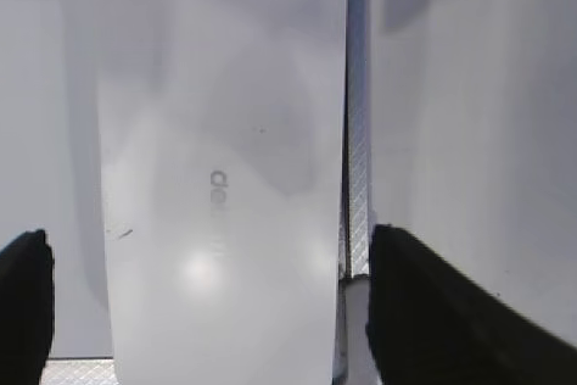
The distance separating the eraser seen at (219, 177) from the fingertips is 1.8 inches.
